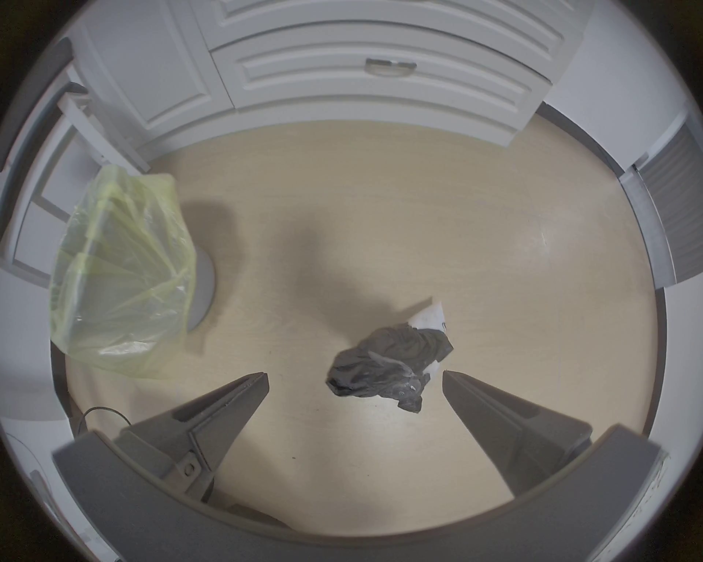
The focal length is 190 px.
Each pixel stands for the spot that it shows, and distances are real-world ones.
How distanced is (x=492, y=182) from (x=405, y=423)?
0.56 m

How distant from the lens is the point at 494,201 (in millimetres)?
357

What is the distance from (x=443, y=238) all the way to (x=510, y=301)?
0.588 ft

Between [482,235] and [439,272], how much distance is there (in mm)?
138

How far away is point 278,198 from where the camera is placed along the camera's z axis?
1.168 feet

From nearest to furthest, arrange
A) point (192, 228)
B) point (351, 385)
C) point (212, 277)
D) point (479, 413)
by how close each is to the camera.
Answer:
1. point (479, 413)
2. point (351, 385)
3. point (212, 277)
4. point (192, 228)

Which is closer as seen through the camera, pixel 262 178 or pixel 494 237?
pixel 494 237

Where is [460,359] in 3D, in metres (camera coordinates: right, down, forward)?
(0.180, 0.129, 0.275)

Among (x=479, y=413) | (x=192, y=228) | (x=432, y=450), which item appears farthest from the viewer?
(x=192, y=228)

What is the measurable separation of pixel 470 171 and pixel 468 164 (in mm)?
27

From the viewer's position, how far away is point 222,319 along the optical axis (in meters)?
0.30

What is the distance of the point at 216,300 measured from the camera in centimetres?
30.5

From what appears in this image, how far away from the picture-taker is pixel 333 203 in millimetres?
350

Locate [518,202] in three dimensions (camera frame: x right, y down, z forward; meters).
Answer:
(0.417, -0.197, 0.359)

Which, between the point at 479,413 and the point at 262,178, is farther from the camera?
the point at 262,178

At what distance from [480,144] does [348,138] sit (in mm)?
385

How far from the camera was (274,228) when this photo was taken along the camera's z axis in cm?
33.8

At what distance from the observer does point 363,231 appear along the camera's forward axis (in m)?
0.33

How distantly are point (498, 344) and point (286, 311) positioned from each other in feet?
1.24

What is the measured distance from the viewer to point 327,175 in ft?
1.21

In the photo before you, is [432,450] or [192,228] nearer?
[432,450]

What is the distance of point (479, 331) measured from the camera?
0.939 ft

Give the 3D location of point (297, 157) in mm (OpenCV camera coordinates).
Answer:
(-126, -290, 387)
